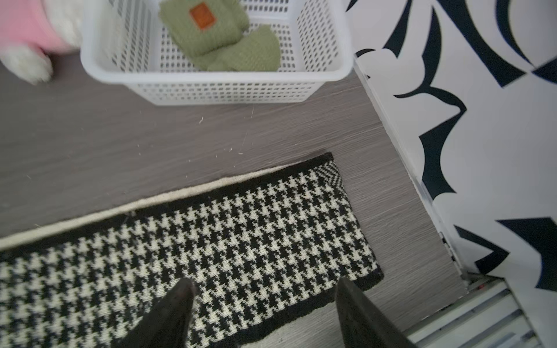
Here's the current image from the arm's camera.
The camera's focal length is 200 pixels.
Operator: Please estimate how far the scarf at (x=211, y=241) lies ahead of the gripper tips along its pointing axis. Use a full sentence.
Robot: The approach-axis offset between the TCP and the scarf at (x=211, y=241) is 15.2cm.
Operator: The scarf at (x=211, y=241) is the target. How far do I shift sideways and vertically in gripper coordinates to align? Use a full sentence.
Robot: To center the scarf at (x=211, y=241) on the tool axis, the gripper moves 9.1cm to the left and 12.1cm down.
